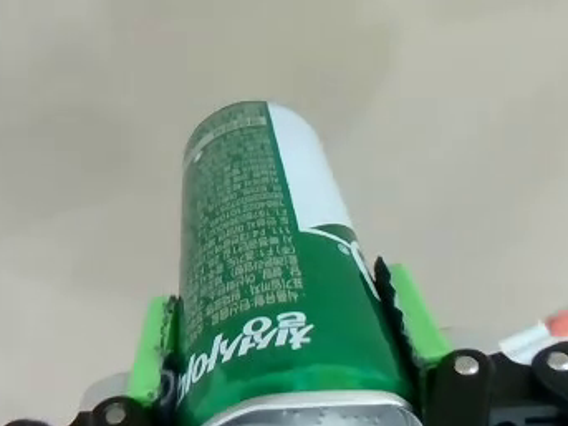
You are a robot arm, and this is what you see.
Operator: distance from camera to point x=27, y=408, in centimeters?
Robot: Roughly 36 centimeters from the viewpoint.
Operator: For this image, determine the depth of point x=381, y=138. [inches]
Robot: Looks like 12 inches.
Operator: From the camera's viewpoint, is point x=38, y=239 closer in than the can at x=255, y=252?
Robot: no
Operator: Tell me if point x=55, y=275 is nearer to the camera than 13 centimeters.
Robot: no
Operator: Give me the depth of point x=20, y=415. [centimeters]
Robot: 36 centimeters or so.
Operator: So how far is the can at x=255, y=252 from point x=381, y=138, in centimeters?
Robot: Approximately 18 centimeters.
